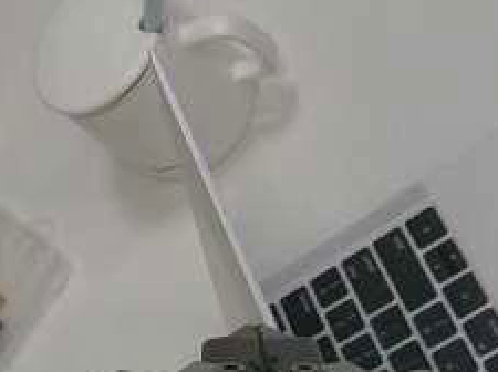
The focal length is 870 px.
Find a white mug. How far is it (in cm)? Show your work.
Pixel: (94, 52)
Endpoints: (49, 26), (248, 122)
Size in the image = √((248 − 49)² + (122 − 26)²) = 221 px
Actual size ≈ 12.2 cm
Depth = focal length × actual size / size in the image = 870 × 12.2 / 221 = 48.0 cm
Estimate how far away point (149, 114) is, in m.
0.449
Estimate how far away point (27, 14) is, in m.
0.645
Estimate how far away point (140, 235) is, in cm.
51.1
